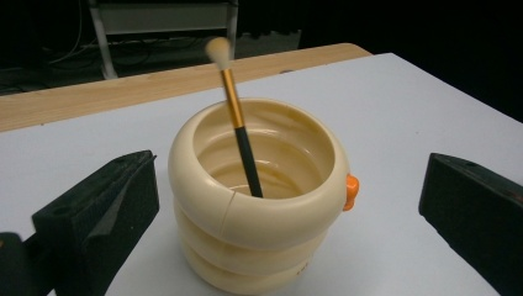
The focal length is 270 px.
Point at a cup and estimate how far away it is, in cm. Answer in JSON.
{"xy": [251, 237], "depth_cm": 12.3}
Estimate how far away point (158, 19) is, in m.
1.439
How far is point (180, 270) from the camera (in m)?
0.186
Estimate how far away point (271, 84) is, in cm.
38.2
